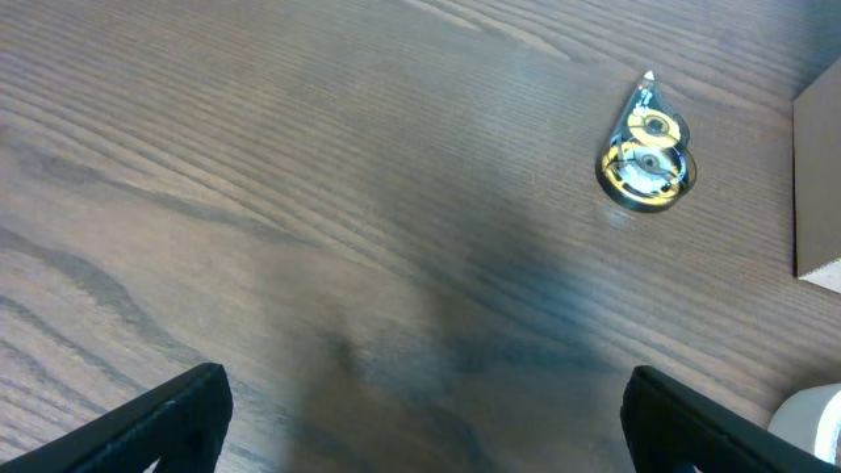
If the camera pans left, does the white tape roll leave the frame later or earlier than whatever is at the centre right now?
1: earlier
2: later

1

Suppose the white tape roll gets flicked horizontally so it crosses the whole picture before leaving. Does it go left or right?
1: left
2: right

1

